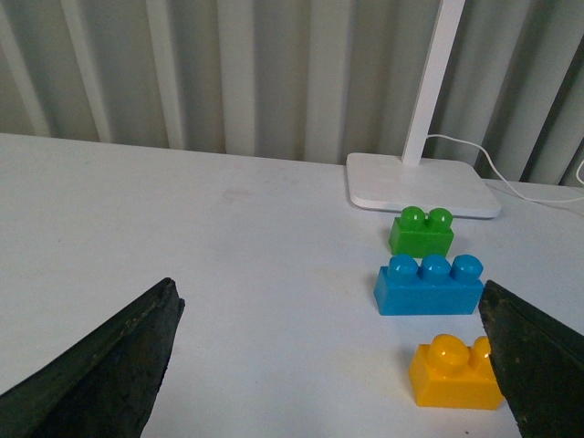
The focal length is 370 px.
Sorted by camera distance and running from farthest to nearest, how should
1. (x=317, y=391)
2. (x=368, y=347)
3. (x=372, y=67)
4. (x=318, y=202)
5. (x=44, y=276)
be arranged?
(x=372, y=67) > (x=318, y=202) > (x=44, y=276) > (x=368, y=347) > (x=317, y=391)

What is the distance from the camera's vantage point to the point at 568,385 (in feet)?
0.231

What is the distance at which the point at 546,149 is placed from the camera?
0.613 metres

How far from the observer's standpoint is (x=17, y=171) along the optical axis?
0.556m

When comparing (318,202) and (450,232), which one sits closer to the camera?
(450,232)

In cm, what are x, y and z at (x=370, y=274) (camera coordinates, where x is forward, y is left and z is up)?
(39.7, -8.6, -5.4)

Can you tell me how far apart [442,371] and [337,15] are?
0.496 meters

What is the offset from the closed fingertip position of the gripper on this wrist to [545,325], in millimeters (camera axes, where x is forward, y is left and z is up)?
(-22, -46, -4)

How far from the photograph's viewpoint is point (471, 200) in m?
0.515

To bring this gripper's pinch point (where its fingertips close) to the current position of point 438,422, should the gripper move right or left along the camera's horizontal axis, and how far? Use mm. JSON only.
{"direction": "right", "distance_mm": 95}

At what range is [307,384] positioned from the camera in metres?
0.284

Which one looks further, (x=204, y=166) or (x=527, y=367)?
(x=204, y=166)

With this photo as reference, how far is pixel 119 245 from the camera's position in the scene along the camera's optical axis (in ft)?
1.369

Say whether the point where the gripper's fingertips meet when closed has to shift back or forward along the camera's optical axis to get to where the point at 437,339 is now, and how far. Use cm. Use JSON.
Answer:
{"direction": "forward", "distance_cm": 16.3}

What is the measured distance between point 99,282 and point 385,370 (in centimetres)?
28.7

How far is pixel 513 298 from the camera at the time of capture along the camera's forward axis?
0.089 metres

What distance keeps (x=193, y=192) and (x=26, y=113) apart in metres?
0.402

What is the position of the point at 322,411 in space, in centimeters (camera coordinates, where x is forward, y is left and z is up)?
(26.6, -2.3, -13.8)

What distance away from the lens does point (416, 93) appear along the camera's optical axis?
584mm

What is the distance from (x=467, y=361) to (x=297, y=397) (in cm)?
12.6

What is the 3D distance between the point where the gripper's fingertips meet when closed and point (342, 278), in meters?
0.293

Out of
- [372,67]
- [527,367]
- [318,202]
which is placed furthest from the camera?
[372,67]

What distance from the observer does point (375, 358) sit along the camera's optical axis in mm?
306

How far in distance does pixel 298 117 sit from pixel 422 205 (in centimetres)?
27.4

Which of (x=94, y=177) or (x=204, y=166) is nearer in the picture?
(x=94, y=177)

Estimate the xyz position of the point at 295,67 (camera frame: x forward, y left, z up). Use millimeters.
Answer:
(596, -6, 257)

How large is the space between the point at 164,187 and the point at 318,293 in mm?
299
